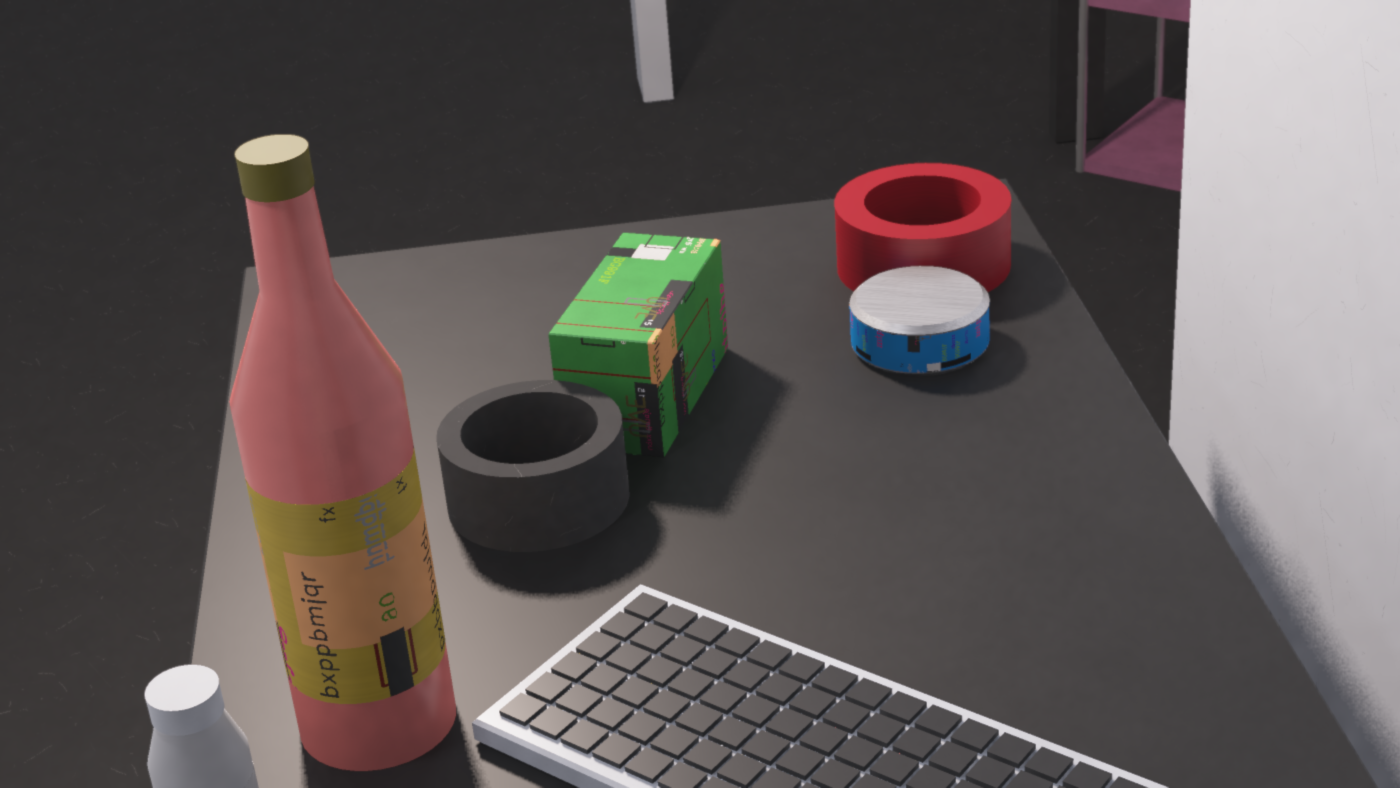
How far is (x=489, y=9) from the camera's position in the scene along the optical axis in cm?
368.7

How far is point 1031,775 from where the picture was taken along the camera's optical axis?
0.933 meters

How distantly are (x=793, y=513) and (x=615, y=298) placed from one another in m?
0.171

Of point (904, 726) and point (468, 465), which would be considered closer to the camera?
point (904, 726)

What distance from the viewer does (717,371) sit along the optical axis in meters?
1.296

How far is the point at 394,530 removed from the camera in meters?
0.941

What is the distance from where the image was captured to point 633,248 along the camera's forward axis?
4.195 feet

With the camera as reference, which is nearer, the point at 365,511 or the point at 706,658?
the point at 365,511

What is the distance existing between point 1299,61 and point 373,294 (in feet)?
2.012

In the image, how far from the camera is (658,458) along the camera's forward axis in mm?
1214

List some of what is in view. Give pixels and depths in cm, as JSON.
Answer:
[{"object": "can", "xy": [920, 321], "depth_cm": 126.0}]

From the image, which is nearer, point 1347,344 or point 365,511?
point 365,511

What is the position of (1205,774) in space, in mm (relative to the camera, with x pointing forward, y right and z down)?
(951, 227, 171)

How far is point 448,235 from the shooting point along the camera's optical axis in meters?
2.912

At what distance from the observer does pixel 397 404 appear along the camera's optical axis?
0.925 meters

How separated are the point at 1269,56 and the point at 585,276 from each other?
0.464m

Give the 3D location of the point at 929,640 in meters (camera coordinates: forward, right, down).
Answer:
(1.049, 0.114, 0.122)

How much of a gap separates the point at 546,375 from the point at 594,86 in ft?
6.872
